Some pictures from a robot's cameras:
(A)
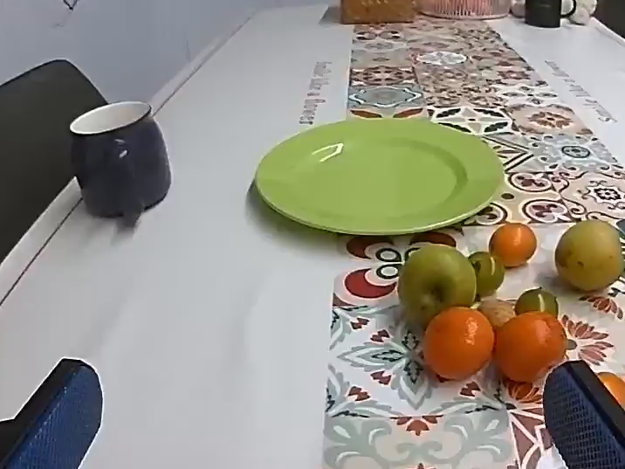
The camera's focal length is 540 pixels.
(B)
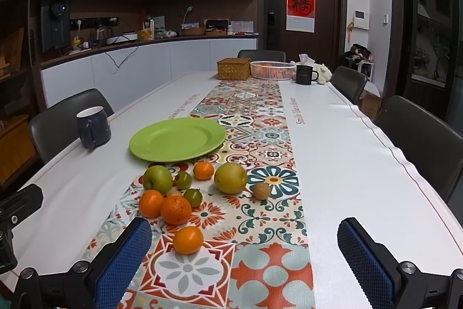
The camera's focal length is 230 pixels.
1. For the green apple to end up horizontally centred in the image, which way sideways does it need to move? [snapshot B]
right
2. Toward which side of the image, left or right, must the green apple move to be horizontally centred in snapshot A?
left
